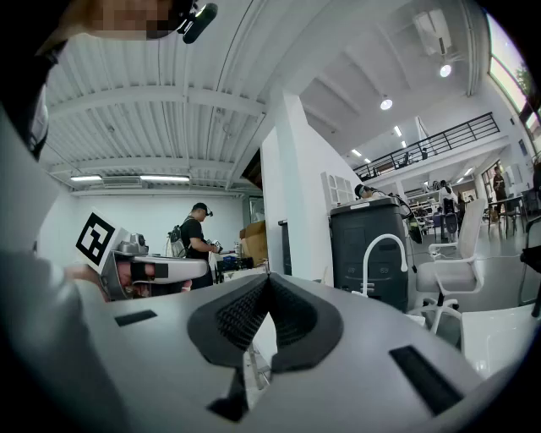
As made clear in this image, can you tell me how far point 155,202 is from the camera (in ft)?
9.891

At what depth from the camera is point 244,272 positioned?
1226 millimetres

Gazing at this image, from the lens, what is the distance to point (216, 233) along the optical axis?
3561 mm

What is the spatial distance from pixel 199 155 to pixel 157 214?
7.471 ft

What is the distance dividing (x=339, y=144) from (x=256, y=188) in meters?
4.052

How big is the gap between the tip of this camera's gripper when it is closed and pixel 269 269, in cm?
116.0

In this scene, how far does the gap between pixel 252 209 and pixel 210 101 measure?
1928mm

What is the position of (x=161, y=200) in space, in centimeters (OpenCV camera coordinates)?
(-320.6, -34.5, 310.1)

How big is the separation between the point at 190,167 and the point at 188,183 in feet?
3.560

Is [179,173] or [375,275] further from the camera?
[179,173]

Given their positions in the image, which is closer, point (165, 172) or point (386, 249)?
point (386, 249)

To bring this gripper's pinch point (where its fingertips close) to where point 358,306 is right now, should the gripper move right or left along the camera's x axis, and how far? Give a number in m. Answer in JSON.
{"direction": "right", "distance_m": 0.053}

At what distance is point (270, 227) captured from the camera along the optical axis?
68.47 inches

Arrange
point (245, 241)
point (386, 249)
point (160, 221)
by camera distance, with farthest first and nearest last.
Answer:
point (160, 221) > point (245, 241) > point (386, 249)

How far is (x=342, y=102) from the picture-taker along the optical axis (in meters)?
3.243

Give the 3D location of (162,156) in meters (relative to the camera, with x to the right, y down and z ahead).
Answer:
(-2.240, -1.173, 2.061)

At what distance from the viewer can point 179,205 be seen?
330.4 centimetres

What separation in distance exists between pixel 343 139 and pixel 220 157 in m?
5.021

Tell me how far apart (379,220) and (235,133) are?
227.5cm

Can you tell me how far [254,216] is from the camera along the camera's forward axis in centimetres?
257.2

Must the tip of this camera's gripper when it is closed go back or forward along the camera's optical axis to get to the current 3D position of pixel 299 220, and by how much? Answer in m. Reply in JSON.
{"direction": "forward", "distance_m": 0.757}

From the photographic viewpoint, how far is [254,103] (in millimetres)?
1353

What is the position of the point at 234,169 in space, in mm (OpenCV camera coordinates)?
(-814, -968, 2743)

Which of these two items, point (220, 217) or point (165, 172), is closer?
point (165, 172)

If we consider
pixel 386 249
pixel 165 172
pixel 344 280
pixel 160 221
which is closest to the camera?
pixel 386 249

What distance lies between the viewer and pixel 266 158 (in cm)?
190.7

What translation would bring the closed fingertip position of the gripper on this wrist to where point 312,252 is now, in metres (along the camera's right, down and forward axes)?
(0.277, 0.207, 0.687)
